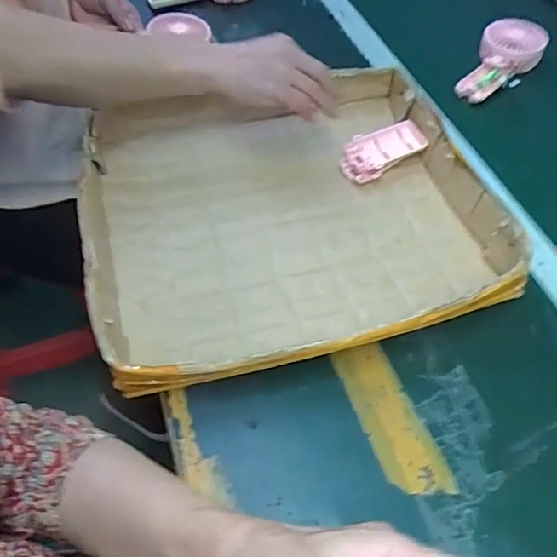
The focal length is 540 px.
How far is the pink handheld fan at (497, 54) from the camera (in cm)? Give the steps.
Edges: (521, 18), (476, 104)
Real size ≈ 14.2 cm
Size in the image = √((521 - 476)² + (104 - 18)²) = 97 px
Depth = focal length · real size / size in the image = 540 · 14.2 / 97 = 79.1 cm
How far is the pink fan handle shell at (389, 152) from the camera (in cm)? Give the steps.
Edges: (342, 172), (417, 126)
Real size ≈ 10.6 cm
Size in the image = √((417 - 342)² + (172 - 126)²) = 88 px
Depth = focal length · real size / size in the image = 540 · 10.6 / 88 = 65.0 cm
